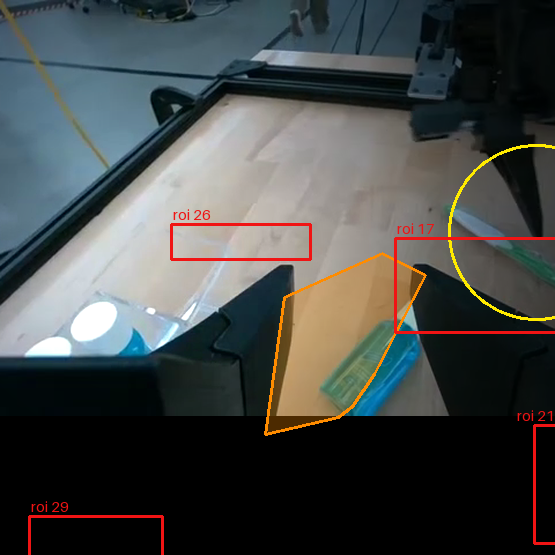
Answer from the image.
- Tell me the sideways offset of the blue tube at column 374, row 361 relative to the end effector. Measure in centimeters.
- 2.6 cm right
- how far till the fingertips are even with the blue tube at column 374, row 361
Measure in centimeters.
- 9.5 cm
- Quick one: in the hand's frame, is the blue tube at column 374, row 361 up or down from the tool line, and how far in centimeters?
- 11.6 cm down
